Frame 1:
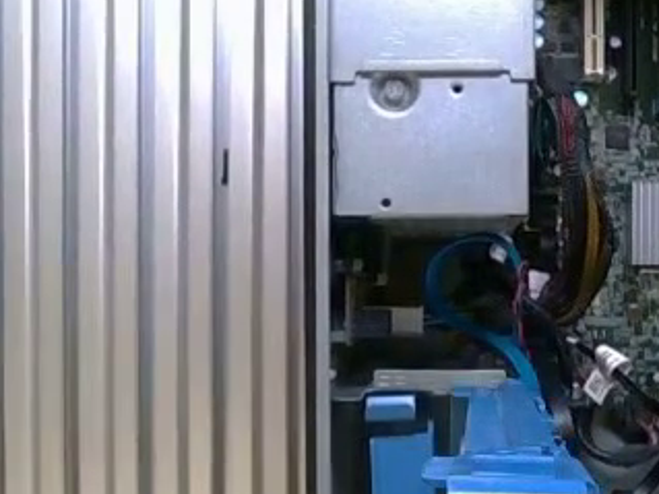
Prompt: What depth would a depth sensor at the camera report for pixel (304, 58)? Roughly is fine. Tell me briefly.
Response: 423 mm from the camera.

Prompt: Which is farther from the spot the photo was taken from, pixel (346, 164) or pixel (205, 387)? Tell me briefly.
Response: Pixel (205, 387) is further.

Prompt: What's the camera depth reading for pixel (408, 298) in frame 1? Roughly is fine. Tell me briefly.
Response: Estimated at 329 mm.

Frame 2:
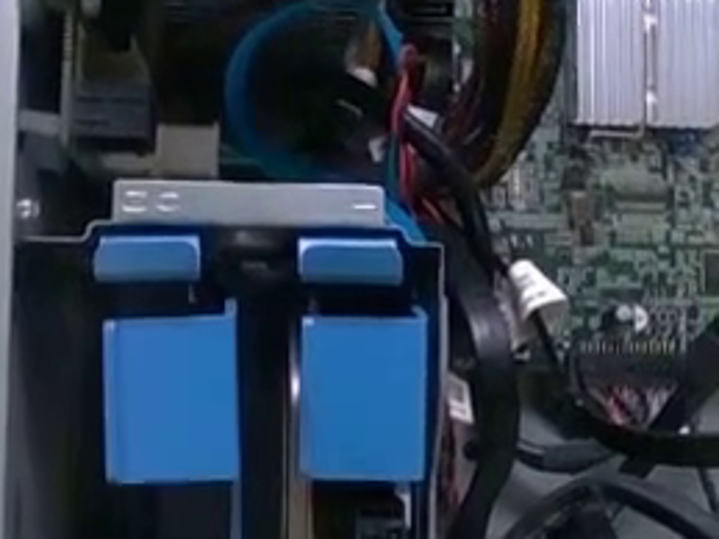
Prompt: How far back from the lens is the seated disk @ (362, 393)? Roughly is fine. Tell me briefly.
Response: Maybe 176 mm.

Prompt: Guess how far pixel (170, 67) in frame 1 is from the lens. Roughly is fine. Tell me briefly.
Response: Around 450 mm.

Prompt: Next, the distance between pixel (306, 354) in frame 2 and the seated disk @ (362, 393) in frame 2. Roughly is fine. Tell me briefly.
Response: ~11 mm

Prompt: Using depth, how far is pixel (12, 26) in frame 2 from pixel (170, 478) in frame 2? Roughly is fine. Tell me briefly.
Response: Best guess: 74 mm.

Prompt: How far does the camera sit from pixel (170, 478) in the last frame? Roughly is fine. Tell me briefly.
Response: Around 172 mm.

